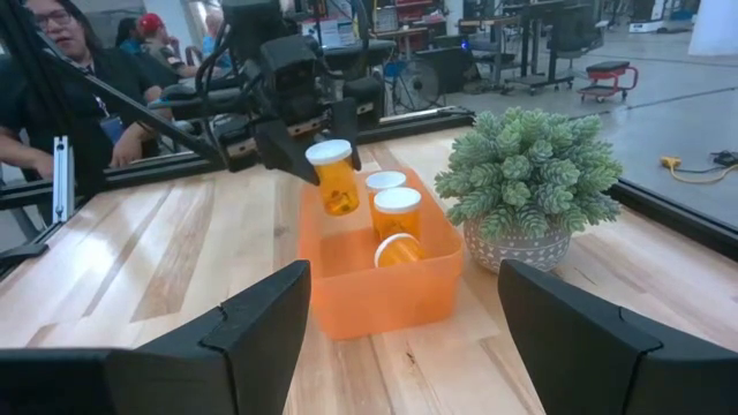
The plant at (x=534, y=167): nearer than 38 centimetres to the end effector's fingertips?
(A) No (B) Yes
B

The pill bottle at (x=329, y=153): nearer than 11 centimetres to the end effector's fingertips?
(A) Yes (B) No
B

